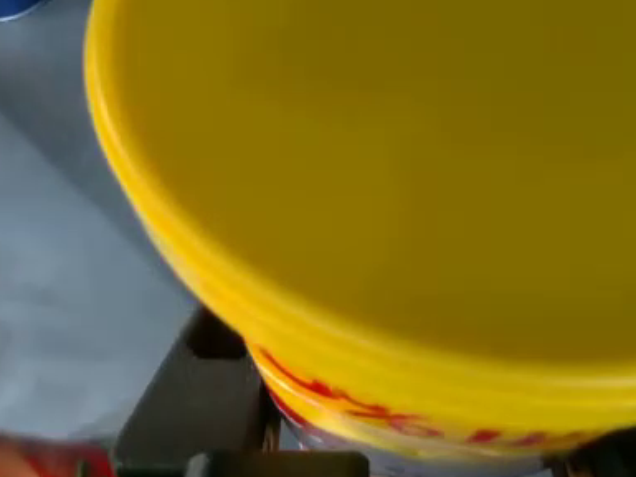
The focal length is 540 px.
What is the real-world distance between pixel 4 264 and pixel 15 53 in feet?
0.566

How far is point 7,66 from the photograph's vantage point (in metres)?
0.390

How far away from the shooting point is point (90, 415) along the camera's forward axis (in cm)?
27.3

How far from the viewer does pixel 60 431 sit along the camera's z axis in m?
0.271

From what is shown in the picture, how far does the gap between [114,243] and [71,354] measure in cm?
6.4

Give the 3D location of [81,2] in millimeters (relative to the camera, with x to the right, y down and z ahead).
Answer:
(-179, -180, 414)

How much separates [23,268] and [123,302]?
0.211 ft

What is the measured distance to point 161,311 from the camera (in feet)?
0.965

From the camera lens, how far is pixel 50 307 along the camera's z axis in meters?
0.301

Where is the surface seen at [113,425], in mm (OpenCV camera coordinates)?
(-97, 89, 269)

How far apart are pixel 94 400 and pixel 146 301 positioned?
54 millimetres

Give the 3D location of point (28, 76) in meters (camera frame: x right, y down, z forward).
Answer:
(-0.200, -0.113, 0.383)

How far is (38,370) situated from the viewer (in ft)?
0.936

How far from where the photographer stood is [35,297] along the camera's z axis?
30.4cm

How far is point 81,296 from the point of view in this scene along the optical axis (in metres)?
0.302

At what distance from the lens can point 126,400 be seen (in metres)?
0.274
